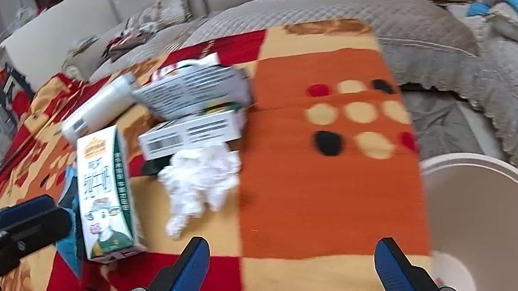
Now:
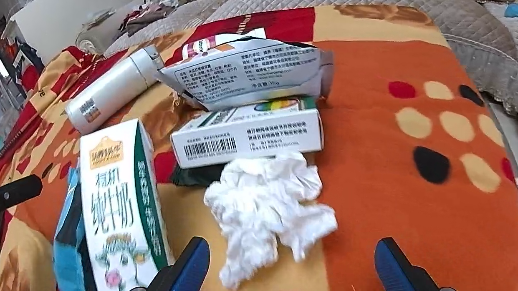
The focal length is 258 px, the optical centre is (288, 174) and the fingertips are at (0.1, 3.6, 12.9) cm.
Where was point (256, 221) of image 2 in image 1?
[188, 185]
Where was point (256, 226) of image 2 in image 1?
[187, 188]
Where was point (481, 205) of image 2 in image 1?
[371, 169]
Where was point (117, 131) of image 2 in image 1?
[102, 133]
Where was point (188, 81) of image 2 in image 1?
[151, 99]
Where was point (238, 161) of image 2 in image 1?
[182, 151]
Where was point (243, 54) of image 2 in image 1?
[185, 77]
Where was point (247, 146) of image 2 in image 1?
[188, 140]
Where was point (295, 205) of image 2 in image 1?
[213, 173]
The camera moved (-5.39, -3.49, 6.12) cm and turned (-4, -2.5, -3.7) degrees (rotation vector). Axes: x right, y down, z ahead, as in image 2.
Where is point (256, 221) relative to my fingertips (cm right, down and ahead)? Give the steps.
Same point in image 1: (188, 185)
Lens distortion: small
Corrected for the turn = (188, 185) rotated by (4, 2.5, 3.7) degrees = (201, 161)
Parallax in y = 161 − 221 = -60 px
Pixels from centre = 161 − 174 = -13 px
Depth = (focal length × move down − pixels from centre × move ahead) ÷ parallax = (258 × (-3.49) − (-13) × 6.12) ÷ (-60) = (-900.42 − (-79.56)) ÷ (-60) = -820.86 ÷ (-60) = 13.7 cm
Right of the camera = (x − centre x) × depth ÷ focal length = (256 − 288) × 13.7 ÷ 258 = -1.7 cm
Down from the camera = (y − centre y) × depth ÷ focal length = (221 − 174) × 13.7 ÷ 258 = 2.5 cm
From the fingertips = (right, down, depth) − fingertips = (-1.7, 2.5, 13.7) − (0.1, 3.6, 12.9) = (-1.8, -1.1, 0.8) cm
Between the fingers? maybe
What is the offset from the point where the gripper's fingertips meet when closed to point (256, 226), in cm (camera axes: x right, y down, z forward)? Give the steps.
Same point in image 1: (187, 188)
Lens distortion: small
Corrected for the turn = (187, 188) rotated by (4, 2.5, 3.7) degrees = (200, 164)
Parallax in y = 164 − 226 = -62 px
Pixels from centre = 164 − 174 = -10 px
Depth = (focal length × move down − pixels from centre × move ahead) ÷ parallax = (258 × (-3.49) − (-10) × 6.12) ÷ (-62) = (-900.42 − (-61.2)) ÷ (-62) = -839.22 ÷ (-62) = 13.5 cm
Right of the camera = (x − centre x) × depth ÷ focal length = (256 − 288) × 13.5 ÷ 258 = -1.7 cm
Down from the camera = (y − centre y) × depth ÷ focal length = (226 − 174) × 13.5 ÷ 258 = 2.7 cm
From the fingertips = (right, down, depth) − fingertips = (-1.7, 2.7, 13.5) − (0.1, 3.6, 12.9) = (-1.8, -0.9, 0.6) cm
Between the fingers? maybe
